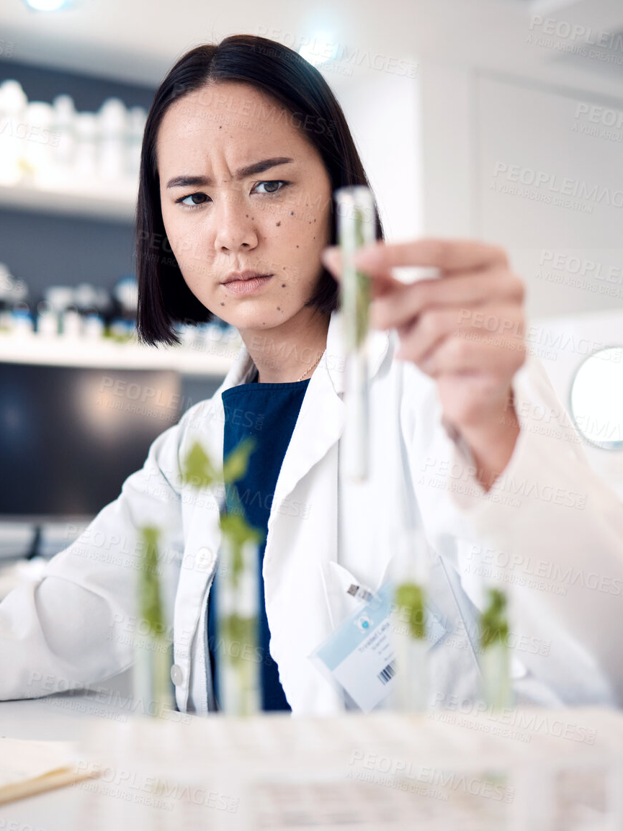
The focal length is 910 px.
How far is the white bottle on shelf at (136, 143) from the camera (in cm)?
315.0
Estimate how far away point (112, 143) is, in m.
3.086
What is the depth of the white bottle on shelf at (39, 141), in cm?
296.1
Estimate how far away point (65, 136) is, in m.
3.012
